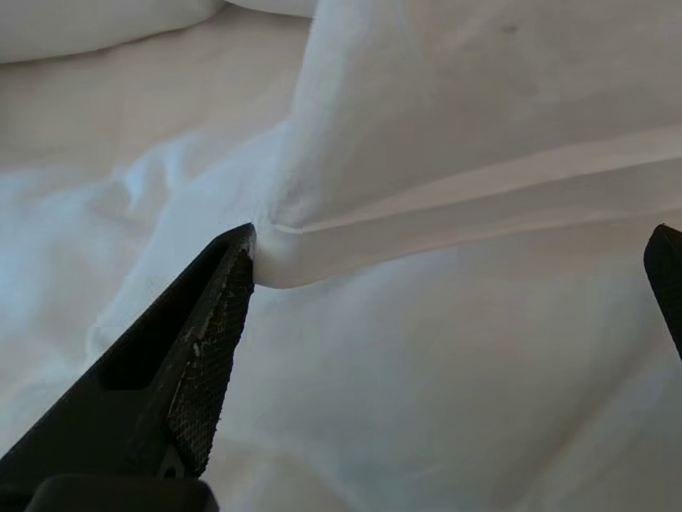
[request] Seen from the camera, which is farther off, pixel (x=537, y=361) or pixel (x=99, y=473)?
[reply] Pixel (x=537, y=361)
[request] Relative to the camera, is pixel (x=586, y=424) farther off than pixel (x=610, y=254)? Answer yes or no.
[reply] No
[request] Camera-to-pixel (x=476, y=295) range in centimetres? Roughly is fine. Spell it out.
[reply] Fourteen centimetres
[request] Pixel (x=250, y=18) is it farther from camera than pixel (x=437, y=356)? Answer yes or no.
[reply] Yes
